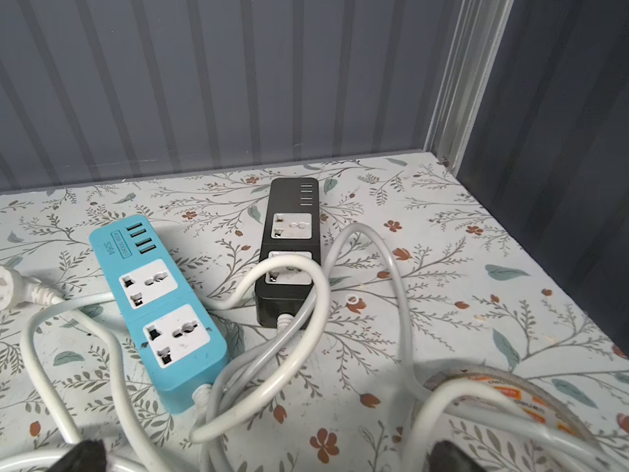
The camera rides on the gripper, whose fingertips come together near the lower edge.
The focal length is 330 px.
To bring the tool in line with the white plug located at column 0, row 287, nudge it left.
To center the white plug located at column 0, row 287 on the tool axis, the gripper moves 21.0 cm left and 3.8 cm down.
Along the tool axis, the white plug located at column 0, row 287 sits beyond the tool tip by 16.0 cm.
